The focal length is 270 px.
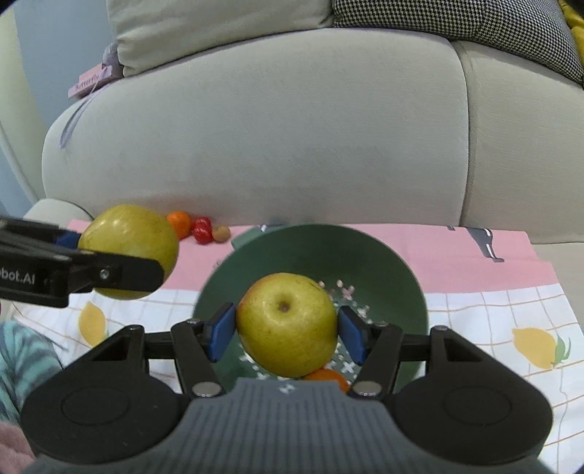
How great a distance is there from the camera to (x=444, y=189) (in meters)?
0.335

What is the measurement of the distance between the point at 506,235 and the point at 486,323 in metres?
0.171

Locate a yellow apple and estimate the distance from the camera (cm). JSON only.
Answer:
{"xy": [286, 324], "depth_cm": 11.9}

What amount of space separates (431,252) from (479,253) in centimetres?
7.2

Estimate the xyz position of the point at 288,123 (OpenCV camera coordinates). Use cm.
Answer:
(0.2, -16.2, 34.6)

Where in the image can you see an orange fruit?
(326, 377)

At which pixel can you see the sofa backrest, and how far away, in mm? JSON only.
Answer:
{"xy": [273, 138], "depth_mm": 358}

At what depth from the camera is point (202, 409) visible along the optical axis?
49 millimetres

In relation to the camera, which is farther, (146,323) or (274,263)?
(146,323)

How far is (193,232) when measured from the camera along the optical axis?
44.1 cm

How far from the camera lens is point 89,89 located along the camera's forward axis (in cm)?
45.1

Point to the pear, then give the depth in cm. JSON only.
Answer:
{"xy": [127, 240], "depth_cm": 14.1}

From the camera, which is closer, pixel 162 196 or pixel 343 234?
pixel 343 234

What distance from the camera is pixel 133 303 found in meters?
0.347

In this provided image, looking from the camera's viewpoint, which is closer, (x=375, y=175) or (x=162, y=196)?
(x=375, y=175)

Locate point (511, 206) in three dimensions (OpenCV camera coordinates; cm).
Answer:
(33.8, -5.9, 31.3)

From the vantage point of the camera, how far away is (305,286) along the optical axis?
0.431 feet

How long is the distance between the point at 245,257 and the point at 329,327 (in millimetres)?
160

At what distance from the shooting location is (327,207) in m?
0.386

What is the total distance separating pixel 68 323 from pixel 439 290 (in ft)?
1.633

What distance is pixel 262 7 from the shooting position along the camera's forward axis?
0.980ft

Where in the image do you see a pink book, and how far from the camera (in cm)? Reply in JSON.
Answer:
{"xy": [89, 82], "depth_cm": 44.1}
